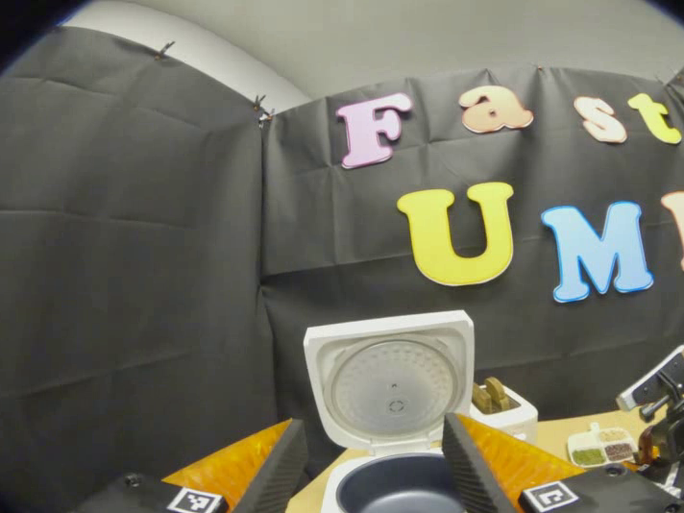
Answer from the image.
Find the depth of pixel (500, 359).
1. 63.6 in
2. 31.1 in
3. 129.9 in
2
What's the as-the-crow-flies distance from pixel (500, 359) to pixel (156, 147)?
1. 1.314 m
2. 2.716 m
1
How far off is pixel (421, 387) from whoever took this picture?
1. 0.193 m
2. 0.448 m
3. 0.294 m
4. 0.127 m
2
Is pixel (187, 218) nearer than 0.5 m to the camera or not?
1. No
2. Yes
1
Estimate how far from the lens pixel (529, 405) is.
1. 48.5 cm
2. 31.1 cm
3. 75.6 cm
1
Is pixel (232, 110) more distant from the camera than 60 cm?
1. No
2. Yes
2
